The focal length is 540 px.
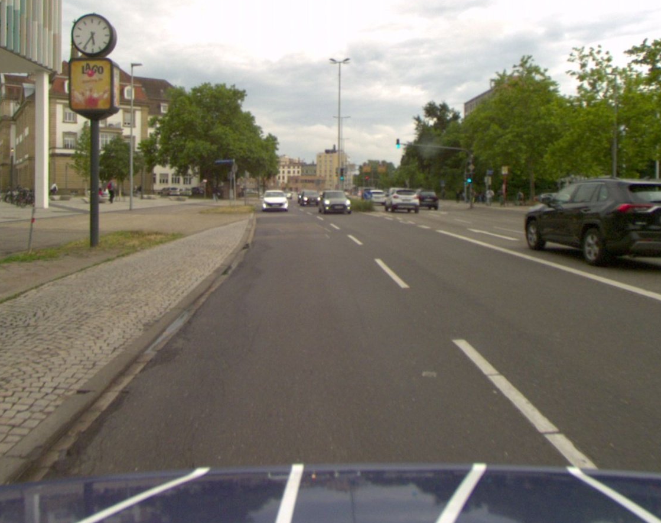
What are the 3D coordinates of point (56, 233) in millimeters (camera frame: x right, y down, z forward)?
(-8593, -866, 16282)

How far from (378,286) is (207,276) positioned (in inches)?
131

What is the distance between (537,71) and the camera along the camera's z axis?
4596 cm

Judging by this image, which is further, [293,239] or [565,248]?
[293,239]

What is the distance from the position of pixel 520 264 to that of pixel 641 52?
19644mm

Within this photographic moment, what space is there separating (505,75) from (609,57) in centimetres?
1452

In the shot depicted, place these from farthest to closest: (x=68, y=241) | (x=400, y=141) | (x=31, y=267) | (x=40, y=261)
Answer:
(x=400, y=141) > (x=68, y=241) > (x=40, y=261) > (x=31, y=267)

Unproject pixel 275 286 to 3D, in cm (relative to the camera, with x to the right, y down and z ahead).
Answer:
(-95, 39, 901)

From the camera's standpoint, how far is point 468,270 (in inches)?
432

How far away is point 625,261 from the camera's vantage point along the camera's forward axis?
9.36m

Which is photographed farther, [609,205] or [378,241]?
[378,241]

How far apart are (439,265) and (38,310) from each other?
300 inches

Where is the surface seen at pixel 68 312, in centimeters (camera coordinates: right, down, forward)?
(-358, 67, 722)

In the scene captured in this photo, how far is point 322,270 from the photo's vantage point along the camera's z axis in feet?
36.5

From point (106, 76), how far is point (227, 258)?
5036 millimetres

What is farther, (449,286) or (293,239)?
(293,239)

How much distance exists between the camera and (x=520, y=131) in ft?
149

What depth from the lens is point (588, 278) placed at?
402 inches

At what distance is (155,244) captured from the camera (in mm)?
14379

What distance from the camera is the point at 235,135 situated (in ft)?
226

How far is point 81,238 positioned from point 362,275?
31.1 ft

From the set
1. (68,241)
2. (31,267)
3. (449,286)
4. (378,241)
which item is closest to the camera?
(449,286)

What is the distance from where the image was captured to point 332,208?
1276 inches
